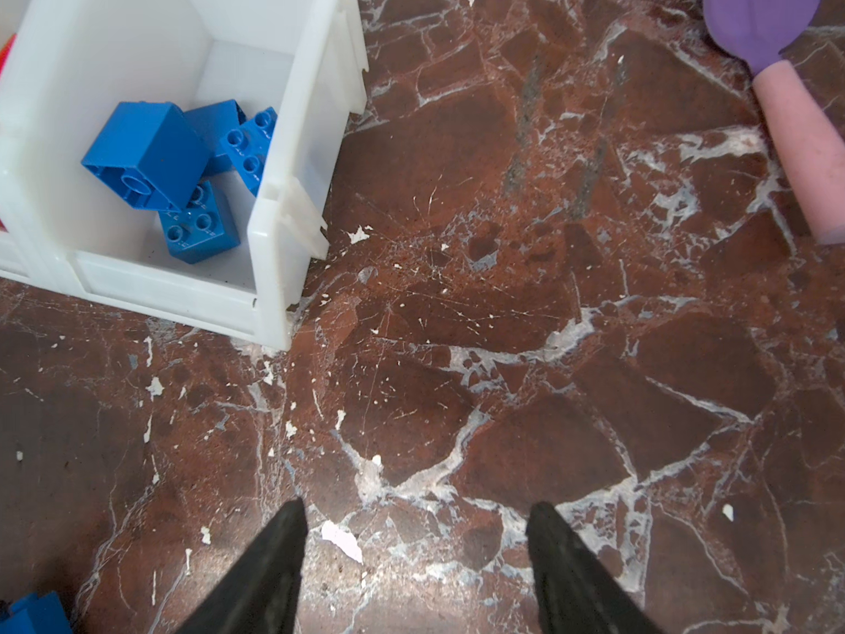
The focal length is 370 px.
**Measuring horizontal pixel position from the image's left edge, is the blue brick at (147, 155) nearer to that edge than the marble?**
yes

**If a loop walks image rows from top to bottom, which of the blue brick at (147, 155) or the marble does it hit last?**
the marble

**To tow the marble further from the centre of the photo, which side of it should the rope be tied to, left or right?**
right

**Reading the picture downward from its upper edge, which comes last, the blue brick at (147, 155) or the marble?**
the marble

